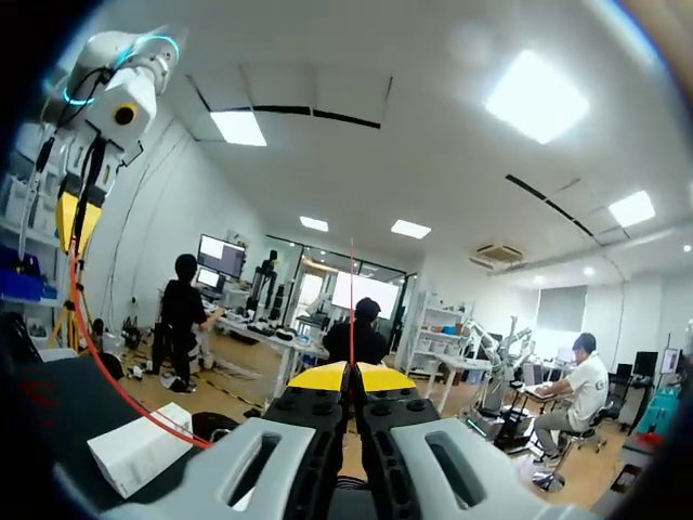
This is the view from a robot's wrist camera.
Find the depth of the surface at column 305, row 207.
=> About 4.08 m.
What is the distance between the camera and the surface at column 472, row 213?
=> About 2.61 m.
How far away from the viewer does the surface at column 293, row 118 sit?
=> About 1.77 m.
